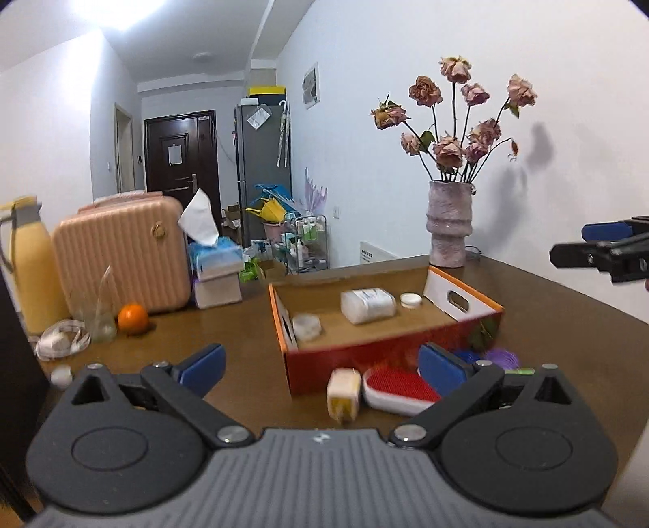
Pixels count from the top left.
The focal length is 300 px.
lens-to-spot at (x=343, y=235) distance ... 6.7 ft.
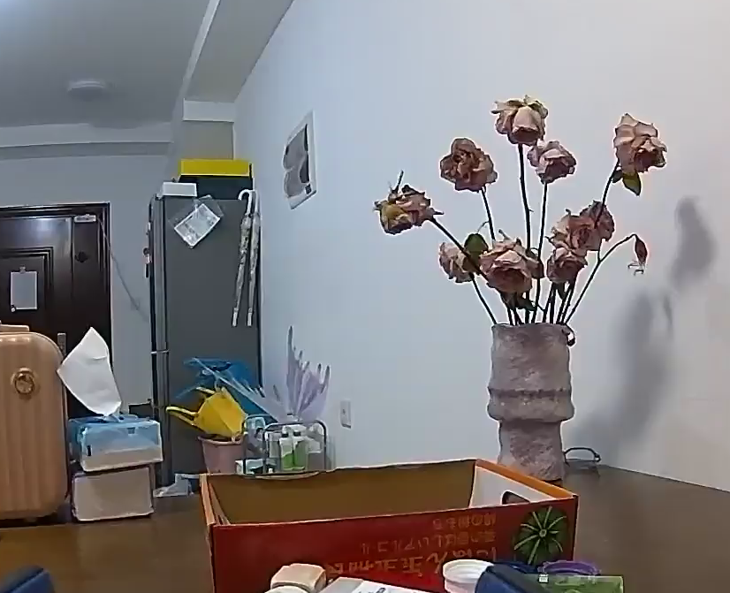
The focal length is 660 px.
lens-to-spot at (x=420, y=315) distance ... 5.9 ft.
